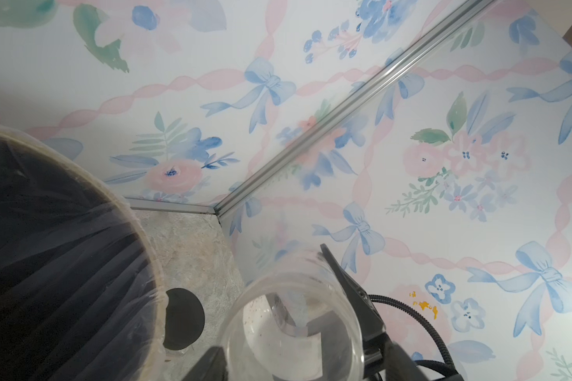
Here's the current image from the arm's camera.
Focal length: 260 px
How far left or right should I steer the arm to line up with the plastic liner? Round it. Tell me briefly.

10 inches left, roughly.

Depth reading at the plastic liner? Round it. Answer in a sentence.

It's roughly 10 inches from the lens.

